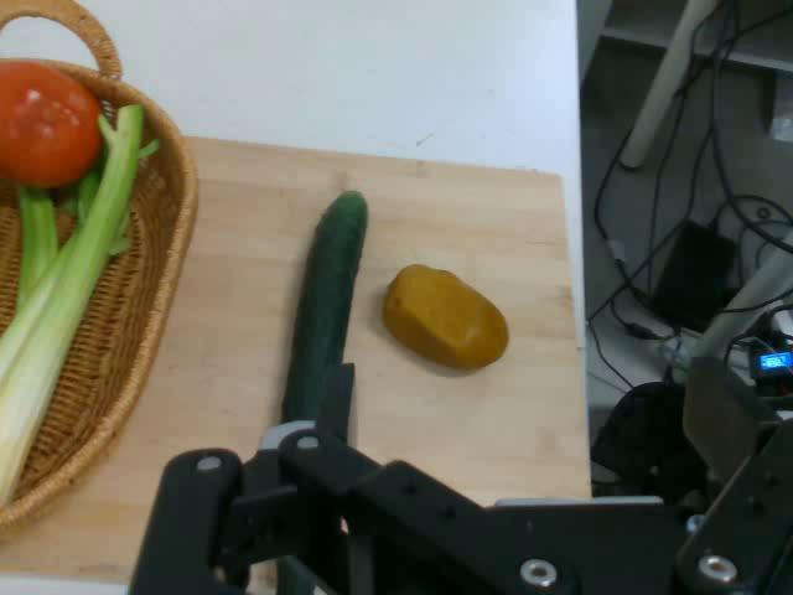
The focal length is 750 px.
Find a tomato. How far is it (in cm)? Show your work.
Position in the image: (45, 120)
Edges: (52, 67), (52, 187)
Size in pixels = 187 - 67 = 120 px
Physical size ~ 8.3 cm
Distance from the camera = focal length * physical size / size in pixels = 750 * 8.3 / 120 = 51.9 cm
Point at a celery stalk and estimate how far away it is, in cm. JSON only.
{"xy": [63, 299], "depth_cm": 47.7}
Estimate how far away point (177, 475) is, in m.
0.128
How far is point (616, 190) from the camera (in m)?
1.785
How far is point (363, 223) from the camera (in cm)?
57.0
